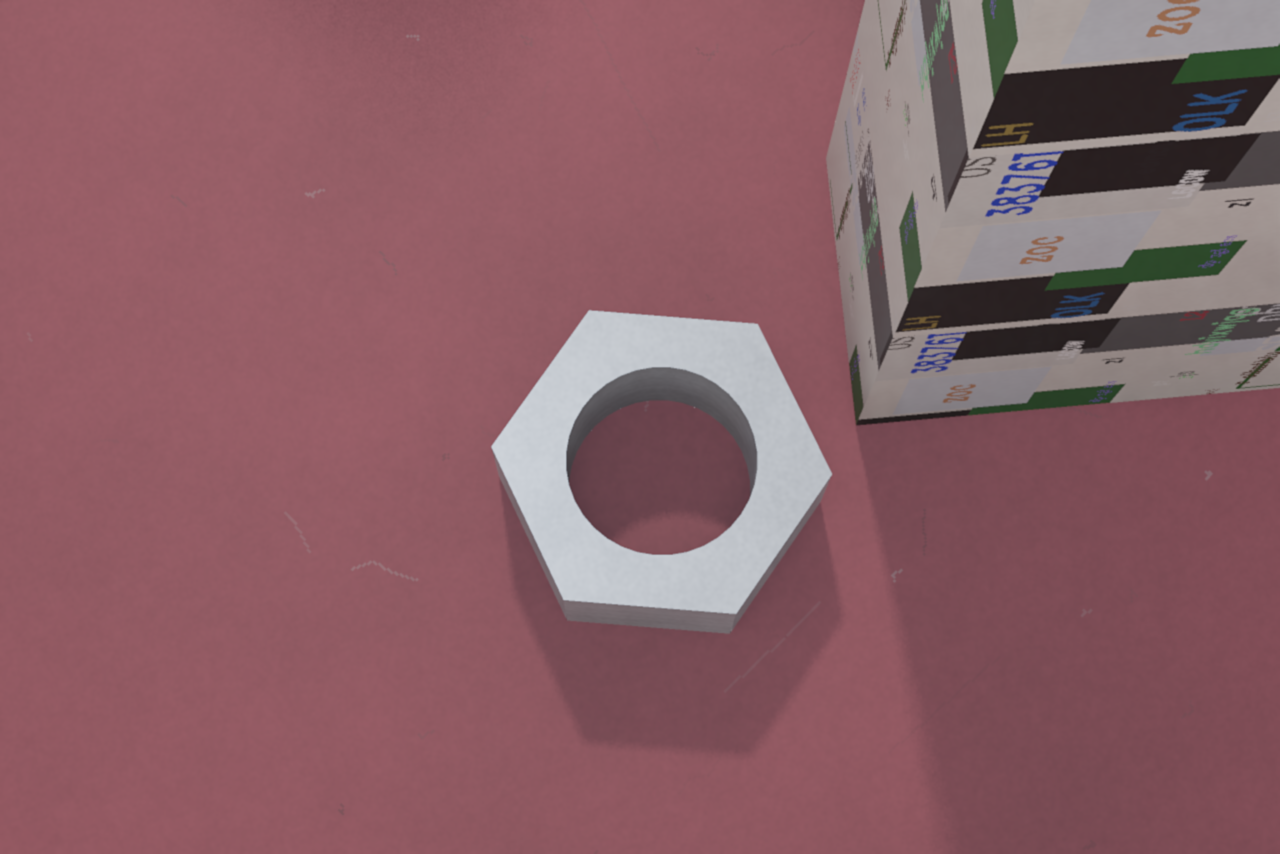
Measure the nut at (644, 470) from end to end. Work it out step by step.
Physical size ≈ 4.3 cm
Opposite edges: (494, 458), (826, 485)
Apparent size = √((826 − 494)² + (485 − 458)²) = 333 px
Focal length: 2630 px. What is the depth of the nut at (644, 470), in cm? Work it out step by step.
Distance from the camera = focal length × physical size / apparent size = 2630 × 4.3 / 333 = 34.0 cm
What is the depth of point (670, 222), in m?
0.370
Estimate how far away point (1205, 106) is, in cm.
23.6
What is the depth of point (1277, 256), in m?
0.292
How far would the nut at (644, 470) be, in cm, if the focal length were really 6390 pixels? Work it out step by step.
Distance from the camera = focal length × physical size / apparent size = 6390 × 4.3 / 333 = 82.5 cm
